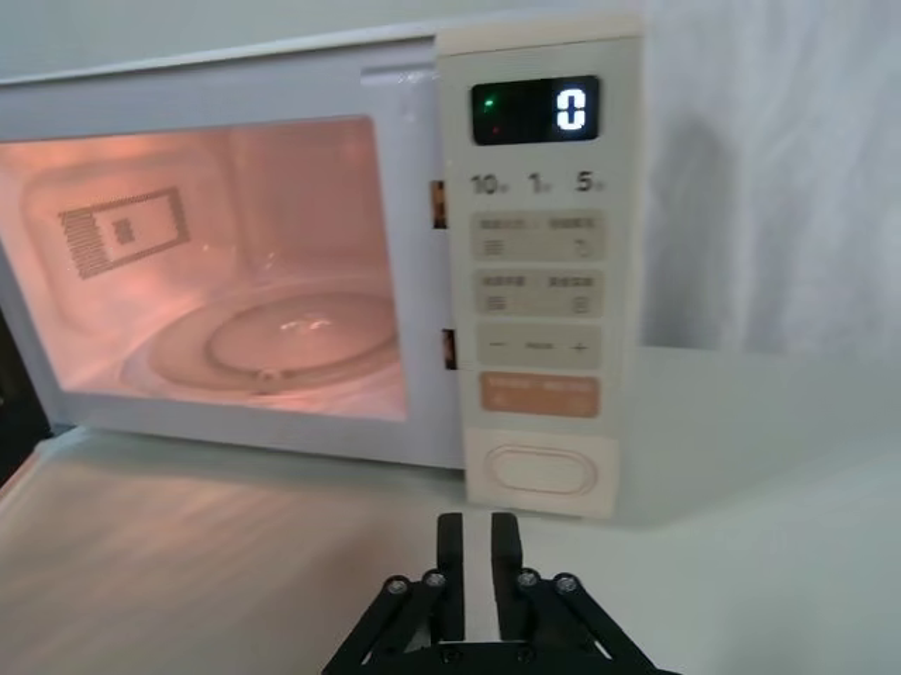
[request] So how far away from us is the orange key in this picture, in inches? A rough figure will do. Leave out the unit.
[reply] 11
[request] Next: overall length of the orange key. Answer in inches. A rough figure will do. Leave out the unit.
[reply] 2
